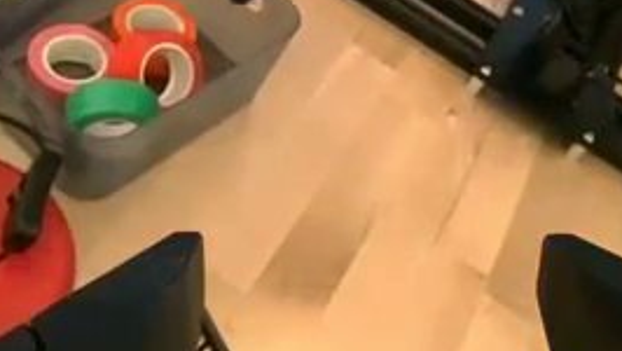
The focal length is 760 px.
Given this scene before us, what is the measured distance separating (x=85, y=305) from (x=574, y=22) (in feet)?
2.035

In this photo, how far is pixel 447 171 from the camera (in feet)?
2.015

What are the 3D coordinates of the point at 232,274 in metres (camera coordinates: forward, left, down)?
(0.495, 0.051, 0.064)

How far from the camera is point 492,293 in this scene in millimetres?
561

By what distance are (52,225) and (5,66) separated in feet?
0.315

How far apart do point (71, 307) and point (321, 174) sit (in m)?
0.489

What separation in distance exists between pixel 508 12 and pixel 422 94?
0.484ft

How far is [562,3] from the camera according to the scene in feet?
2.146

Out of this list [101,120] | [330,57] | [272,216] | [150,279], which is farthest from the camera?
[330,57]

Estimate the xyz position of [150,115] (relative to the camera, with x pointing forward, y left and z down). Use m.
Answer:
(0.476, 0.101, -0.038)

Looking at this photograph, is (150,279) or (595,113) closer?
(150,279)

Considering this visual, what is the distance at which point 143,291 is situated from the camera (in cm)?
8.4

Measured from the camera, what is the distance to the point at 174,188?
51.5 centimetres

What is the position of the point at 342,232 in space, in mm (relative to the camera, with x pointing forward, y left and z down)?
(543, -22, 40)

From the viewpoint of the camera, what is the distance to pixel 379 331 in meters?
0.510

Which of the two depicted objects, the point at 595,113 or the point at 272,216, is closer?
the point at 272,216

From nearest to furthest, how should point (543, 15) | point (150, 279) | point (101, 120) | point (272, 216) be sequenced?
point (150, 279) < point (101, 120) < point (272, 216) < point (543, 15)

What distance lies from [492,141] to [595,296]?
22.71 inches

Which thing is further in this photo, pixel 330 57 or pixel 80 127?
pixel 330 57

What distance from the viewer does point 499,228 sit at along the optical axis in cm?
59.9

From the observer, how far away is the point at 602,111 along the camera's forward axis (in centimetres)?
67.2

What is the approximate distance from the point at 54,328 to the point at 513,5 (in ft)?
2.372

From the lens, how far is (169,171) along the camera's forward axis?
522mm
